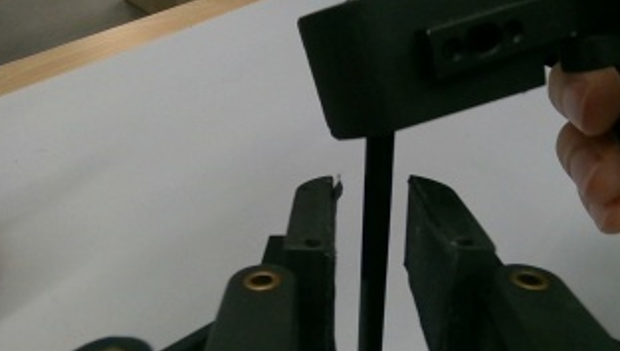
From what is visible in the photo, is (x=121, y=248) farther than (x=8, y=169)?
No

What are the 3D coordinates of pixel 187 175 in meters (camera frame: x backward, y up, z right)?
(-0.298, 0.000, -0.084)

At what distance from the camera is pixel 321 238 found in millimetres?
82

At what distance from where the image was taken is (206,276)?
0.24 metres

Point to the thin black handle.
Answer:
(373, 278)

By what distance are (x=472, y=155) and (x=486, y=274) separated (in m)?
0.25

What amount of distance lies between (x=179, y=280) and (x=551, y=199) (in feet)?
0.78

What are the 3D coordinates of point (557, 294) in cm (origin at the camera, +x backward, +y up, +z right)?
(-6.5, -1.9, 3.9)

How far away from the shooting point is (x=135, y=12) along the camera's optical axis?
1865 millimetres

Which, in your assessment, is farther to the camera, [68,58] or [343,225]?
[68,58]

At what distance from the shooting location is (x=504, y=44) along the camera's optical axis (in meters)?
0.06

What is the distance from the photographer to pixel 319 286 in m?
0.08

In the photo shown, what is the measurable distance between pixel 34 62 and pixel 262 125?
273 millimetres

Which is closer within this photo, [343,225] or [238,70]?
[343,225]

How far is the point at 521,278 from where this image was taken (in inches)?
2.75

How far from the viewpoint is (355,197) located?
0.28m

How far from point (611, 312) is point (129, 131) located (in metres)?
0.33

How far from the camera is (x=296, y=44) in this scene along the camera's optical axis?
0.43 metres
